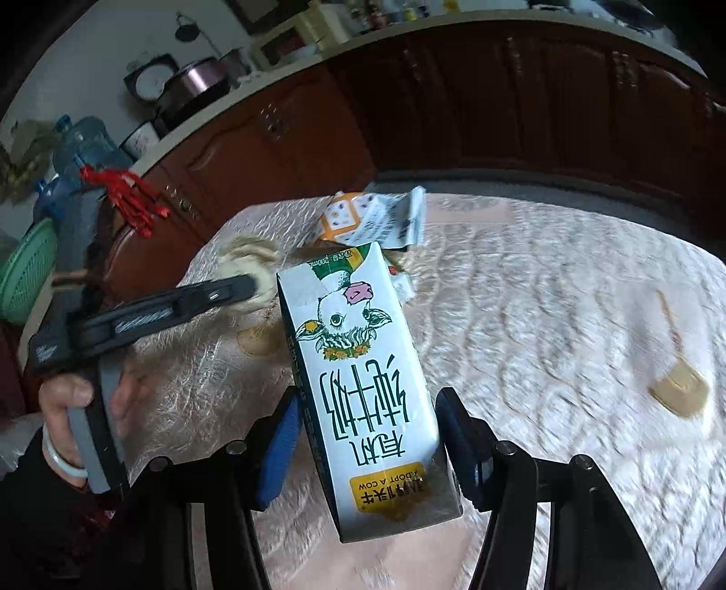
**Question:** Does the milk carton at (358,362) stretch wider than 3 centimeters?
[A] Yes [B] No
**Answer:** A

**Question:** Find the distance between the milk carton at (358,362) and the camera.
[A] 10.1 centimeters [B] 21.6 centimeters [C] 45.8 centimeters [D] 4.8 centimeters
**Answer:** A

